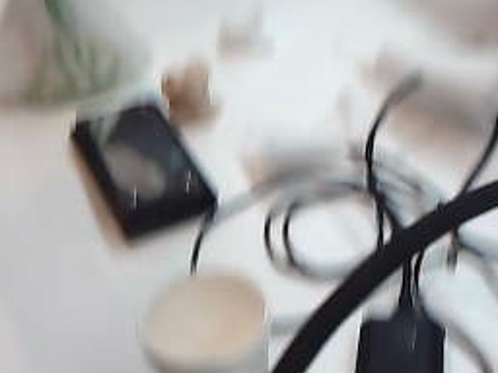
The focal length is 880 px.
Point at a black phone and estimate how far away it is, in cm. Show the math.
Position in the image: (135, 154)
Opposite edges: (102, 189), (184, 144)
Span in the image = sqrt((184 - 102)^2 + (189 - 144)^2) = 94 px
Physical span: about 7.8 cm
Depth = focal length * physical span / span in the image = 880 * 7.8 / 94 = 73.0 cm
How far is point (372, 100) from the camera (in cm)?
80.3
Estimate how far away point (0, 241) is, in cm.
71.5
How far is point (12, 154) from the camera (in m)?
0.817
